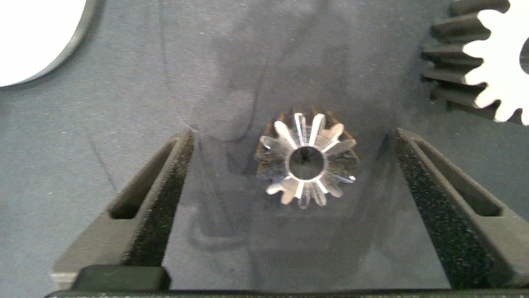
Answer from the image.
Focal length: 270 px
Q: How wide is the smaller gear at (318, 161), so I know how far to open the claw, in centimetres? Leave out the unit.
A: 3.8
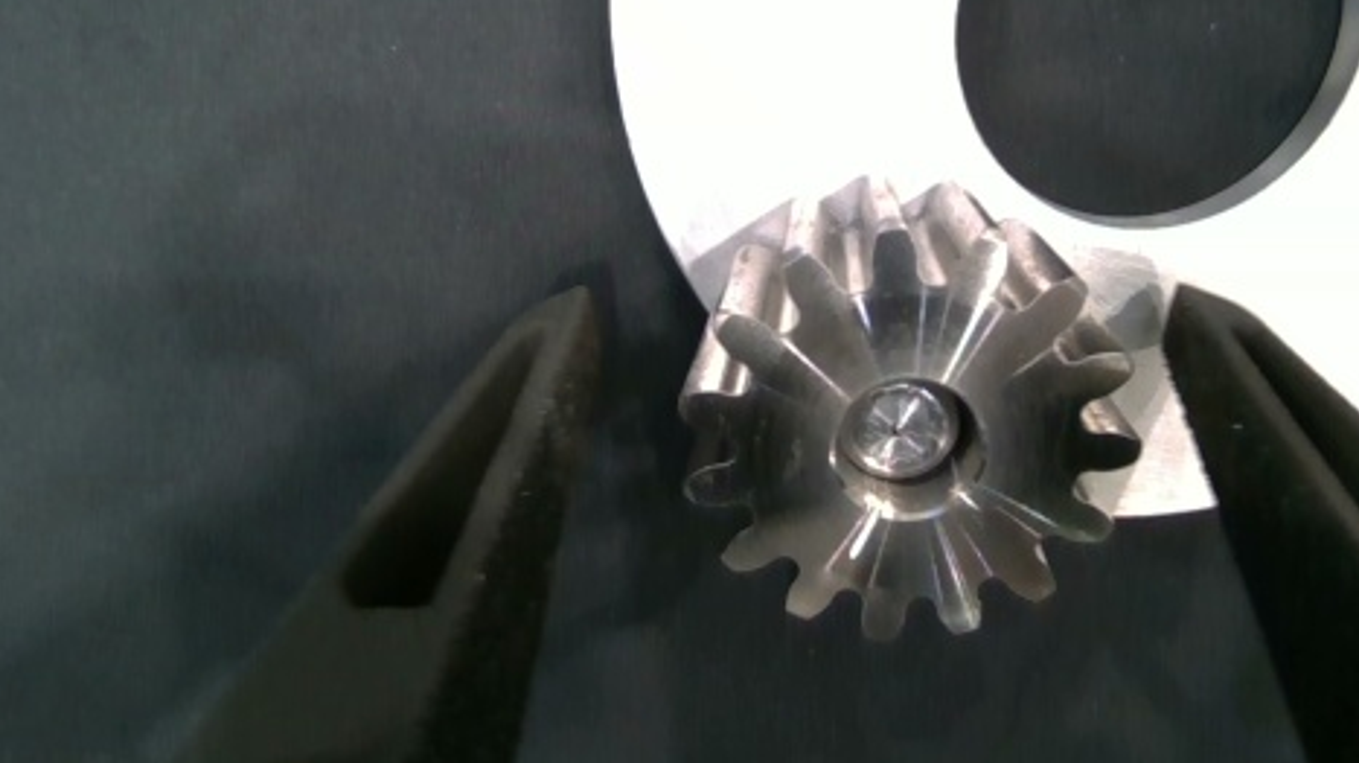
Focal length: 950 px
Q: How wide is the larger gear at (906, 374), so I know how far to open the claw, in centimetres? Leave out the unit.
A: 4.7
